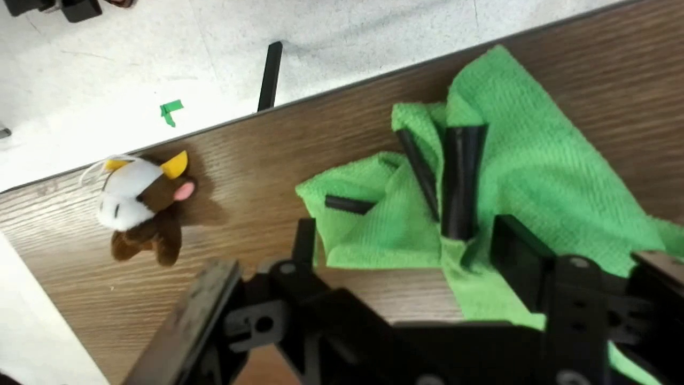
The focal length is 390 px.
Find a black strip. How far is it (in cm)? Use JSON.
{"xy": [355, 206], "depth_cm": 20.3}
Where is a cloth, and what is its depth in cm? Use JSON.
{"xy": [549, 182], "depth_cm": 15.1}
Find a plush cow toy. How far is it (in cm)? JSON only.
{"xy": [146, 185], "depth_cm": 22.3}
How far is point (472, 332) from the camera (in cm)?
8.8
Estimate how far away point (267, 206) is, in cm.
23.7
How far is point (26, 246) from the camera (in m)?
0.314
